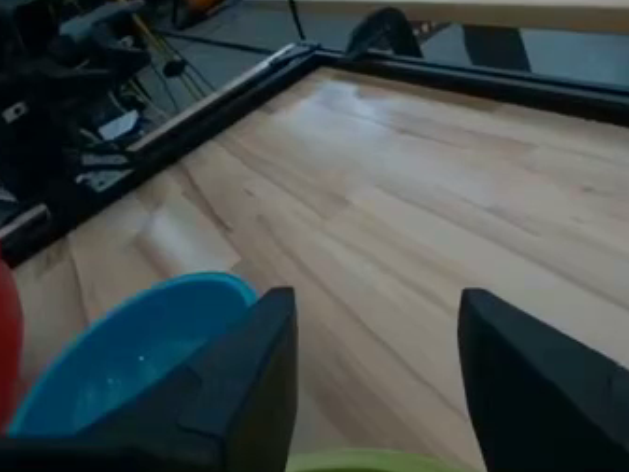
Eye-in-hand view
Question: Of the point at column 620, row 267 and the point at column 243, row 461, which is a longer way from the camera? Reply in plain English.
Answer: The point at column 620, row 267 sits farther back.

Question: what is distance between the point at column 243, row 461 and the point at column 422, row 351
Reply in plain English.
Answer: That's roughly 268 millimeters.

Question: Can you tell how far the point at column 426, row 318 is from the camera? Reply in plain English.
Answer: Estimated at 345 millimeters.

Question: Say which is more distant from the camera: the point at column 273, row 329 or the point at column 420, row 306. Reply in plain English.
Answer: Probably the point at column 420, row 306.

